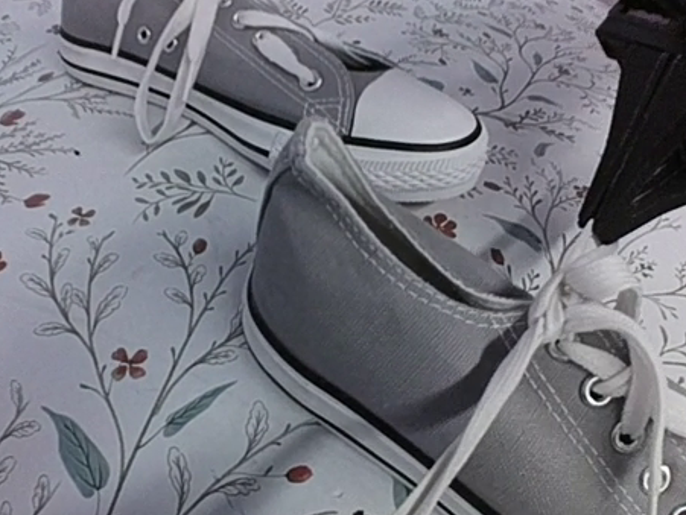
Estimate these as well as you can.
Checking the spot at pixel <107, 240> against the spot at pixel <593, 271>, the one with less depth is the spot at pixel <593, 271>.
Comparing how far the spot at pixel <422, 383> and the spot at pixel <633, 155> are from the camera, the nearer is the spot at pixel <422, 383>.
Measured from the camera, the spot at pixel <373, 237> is 13.6 cm away.
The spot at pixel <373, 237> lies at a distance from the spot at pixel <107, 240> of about 12.1 cm.
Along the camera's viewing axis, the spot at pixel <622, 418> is 12.1 cm out.
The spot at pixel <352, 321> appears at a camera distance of 13.9 cm.
